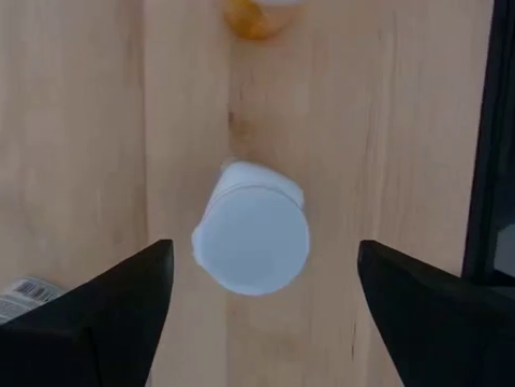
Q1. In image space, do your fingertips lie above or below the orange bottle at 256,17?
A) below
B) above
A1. A

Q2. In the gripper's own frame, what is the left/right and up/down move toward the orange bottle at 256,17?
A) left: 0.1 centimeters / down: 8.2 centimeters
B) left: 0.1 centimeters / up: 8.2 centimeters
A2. B

